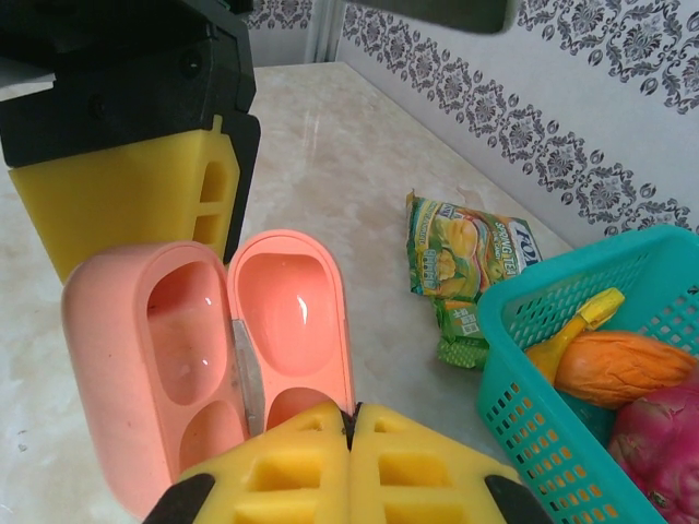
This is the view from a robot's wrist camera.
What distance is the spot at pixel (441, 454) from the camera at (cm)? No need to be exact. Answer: About 7 centimeters from the camera.
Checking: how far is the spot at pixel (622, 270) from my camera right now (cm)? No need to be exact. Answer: About 34 centimeters.
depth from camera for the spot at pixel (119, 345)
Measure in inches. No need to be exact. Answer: Around 3 inches.
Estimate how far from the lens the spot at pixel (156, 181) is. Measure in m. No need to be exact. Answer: Roughly 0.10 meters from the viewpoint.
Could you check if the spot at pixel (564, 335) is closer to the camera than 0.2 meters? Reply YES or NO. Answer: NO
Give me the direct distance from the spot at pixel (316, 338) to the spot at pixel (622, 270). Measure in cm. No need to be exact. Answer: 34 centimeters or so.
